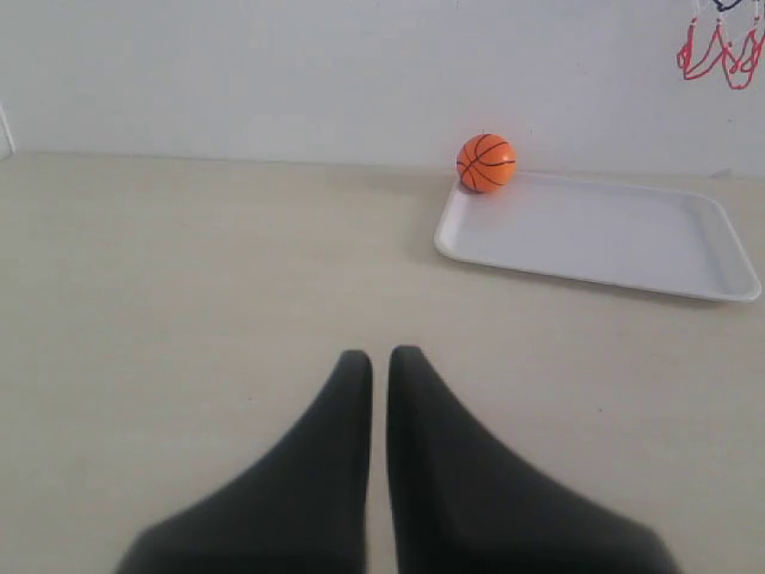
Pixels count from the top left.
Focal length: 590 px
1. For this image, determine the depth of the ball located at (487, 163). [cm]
59.6cm
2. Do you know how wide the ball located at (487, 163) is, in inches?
2.3in
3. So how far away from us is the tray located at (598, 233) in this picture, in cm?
55.5cm
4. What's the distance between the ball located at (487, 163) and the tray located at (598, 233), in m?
0.128m
